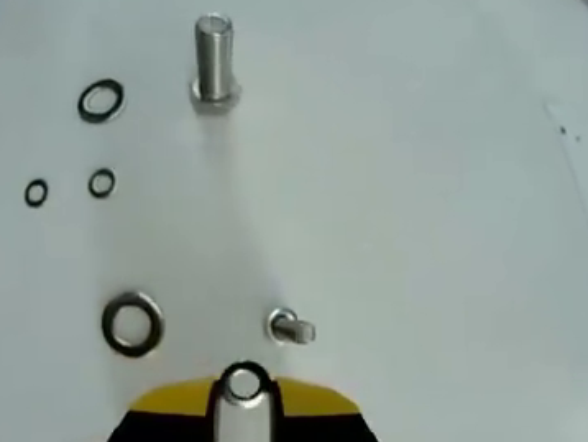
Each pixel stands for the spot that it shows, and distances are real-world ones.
Q1. How much is the distance from the point at (53, 64) to the point at (84, 86)?
A1. The distance is about 42mm.

Q2. So how far is the point at (280, 58) from the point at (500, 428)?
A2. ~314mm

Q3. Estimate how far from the lens the point at (296, 173) is.
A3. Depth: 206mm.

